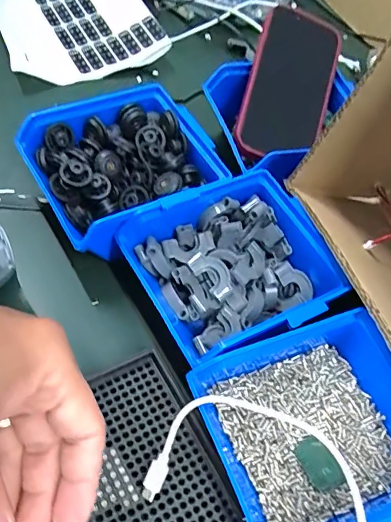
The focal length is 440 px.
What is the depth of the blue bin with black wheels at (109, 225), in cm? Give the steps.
Opposite edges: (54, 213), (192, 117)
Real span ~ 13.7 cm
Apparent span = sqrt((192 - 54)**2 + (213 - 117)**2) = 168 px
Distance = focal length * real span / apparent span = 440 * 13.7 / 168 = 35.9 cm
